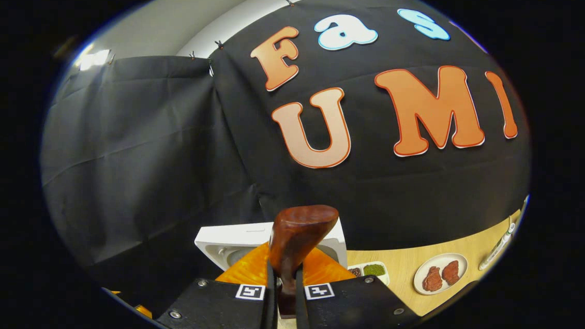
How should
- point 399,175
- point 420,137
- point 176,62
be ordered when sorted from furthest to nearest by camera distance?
1. point 176,62
2. point 399,175
3. point 420,137

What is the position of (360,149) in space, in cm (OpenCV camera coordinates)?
(24.1, -6.1, 54.5)

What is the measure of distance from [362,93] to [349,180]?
0.367 meters

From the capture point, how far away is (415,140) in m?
0.421

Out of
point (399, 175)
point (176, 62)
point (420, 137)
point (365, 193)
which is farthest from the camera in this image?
point (176, 62)

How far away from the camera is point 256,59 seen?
64.3cm

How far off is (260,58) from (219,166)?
2.142 feet

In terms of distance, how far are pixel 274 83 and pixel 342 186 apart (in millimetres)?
575

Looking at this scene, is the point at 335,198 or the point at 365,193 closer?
the point at 365,193

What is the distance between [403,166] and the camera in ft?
1.553

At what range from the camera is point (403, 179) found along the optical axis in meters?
0.484

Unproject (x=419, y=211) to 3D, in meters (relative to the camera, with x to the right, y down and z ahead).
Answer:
(0.490, 0.200, 0.471)

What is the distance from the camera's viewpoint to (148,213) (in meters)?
0.399

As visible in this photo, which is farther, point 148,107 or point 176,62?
point 176,62

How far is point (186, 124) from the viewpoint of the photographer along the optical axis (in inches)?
26.63

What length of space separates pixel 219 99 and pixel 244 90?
0.813 ft

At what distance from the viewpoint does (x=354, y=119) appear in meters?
0.521

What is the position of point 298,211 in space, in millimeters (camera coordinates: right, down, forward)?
(3, 27, 82)

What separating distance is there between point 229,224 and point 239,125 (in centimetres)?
59.1

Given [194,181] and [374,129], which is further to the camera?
[194,181]

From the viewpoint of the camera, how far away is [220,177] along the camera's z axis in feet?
2.534

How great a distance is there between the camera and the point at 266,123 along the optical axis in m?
0.755

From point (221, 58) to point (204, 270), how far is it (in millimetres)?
1310
